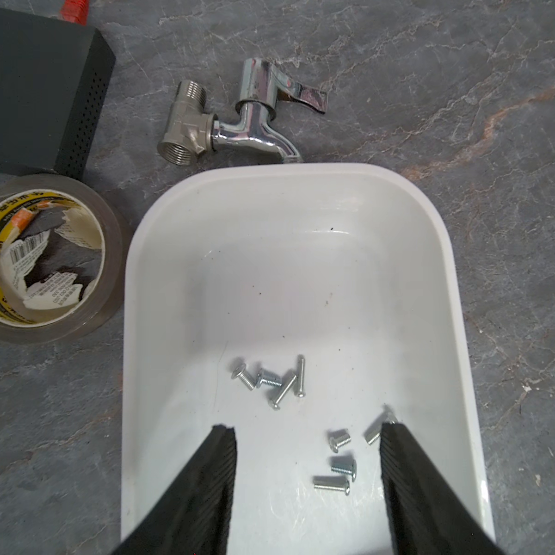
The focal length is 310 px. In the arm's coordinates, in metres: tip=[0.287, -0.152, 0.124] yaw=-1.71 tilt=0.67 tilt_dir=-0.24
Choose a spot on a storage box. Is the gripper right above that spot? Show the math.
Storage box: at (288, 201)
Where the gripper would land: (289, 386)
Gap right in the picture ≈ -0.003 m
Gap up in the picture ≈ 0.105 m
Picture right, in the arm's axes = (cos(yaw), sin(yaw)) = (cos(-1.71), sin(-1.71)) = (-0.139, -0.990)
Picture up, in the arm's axes = (-sin(yaw), cos(yaw)) = (0.990, -0.139)
Move = gap right · picture right + gap up · picture up = -0.003 · (-0.139, -0.990) + 0.105 · (0.990, -0.139) = (0.104, -0.012) m
Target = tip + move = (0.287, -0.152) + (0.104, -0.012) = (0.391, -0.164) m
Distance to move = √(0.104² + (-0.012)²) = 0.105 m
Lined up (within 0.02 m)? 0.105 ≥ 0.02, so no
